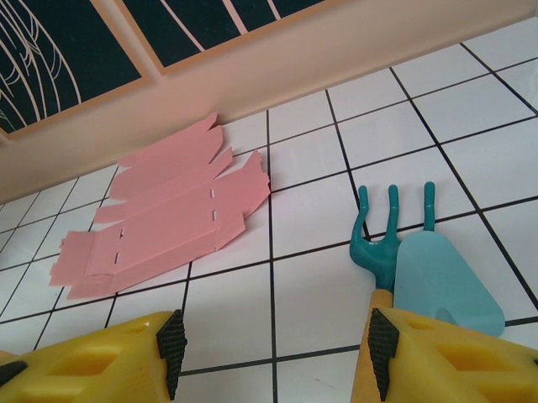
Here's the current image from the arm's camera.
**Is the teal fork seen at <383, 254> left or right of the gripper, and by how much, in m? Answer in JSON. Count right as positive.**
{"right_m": 0.099}

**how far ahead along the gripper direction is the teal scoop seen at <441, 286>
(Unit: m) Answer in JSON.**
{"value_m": 0.130}

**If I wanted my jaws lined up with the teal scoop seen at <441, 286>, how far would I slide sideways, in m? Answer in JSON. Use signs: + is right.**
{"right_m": 0.129}

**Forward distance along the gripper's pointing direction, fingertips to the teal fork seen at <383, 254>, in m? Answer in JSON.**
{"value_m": 0.175}

